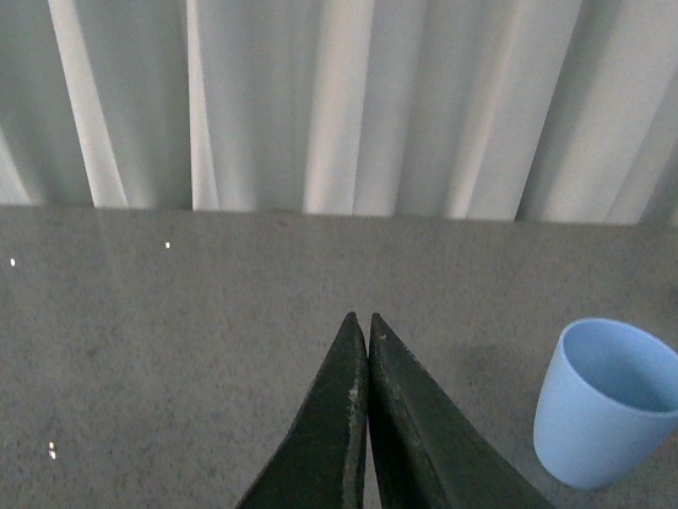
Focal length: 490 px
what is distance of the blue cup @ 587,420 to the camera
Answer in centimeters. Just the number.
29.4
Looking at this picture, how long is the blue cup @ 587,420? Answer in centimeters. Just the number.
11.8
